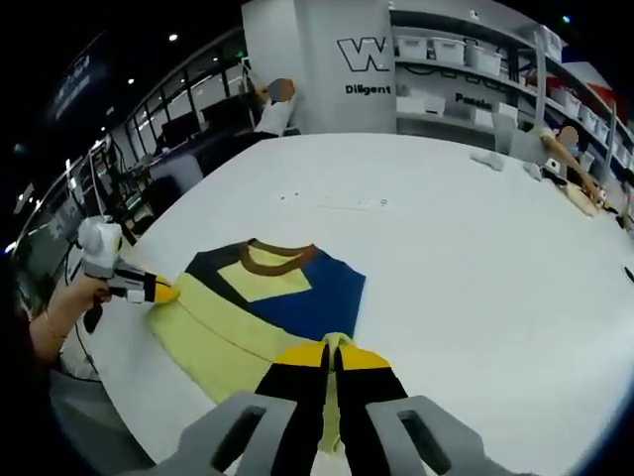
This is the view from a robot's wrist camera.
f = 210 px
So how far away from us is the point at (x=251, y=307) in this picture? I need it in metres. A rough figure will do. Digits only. 0.27
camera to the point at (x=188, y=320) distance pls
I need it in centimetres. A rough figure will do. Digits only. 25
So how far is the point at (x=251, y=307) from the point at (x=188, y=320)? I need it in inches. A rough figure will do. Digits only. 4
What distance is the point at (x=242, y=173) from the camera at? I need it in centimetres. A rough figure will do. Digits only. 66
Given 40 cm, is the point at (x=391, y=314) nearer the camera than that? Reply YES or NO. YES
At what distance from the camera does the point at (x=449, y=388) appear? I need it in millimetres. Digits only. 161
